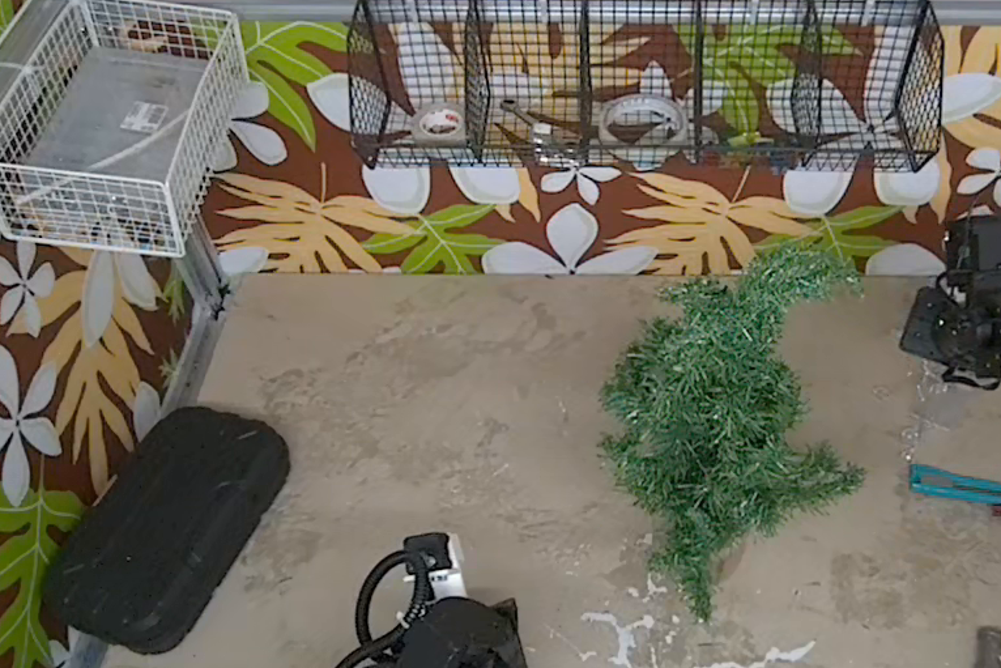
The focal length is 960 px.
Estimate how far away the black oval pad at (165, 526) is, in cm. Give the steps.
Edges: (99, 483), (231, 568)
Real size ≈ 16.4 cm
Size in pixels = √((231 − 99)² + (568 − 483)²) = 157 px
Depth = focal length × real size ÷ size in pixels = 960 × 16.4 ÷ 157 = 100.3 cm
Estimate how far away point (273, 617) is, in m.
0.950
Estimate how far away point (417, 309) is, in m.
1.214
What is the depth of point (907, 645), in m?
0.935
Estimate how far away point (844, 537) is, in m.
1.000
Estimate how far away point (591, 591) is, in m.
0.974
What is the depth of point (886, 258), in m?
1.245
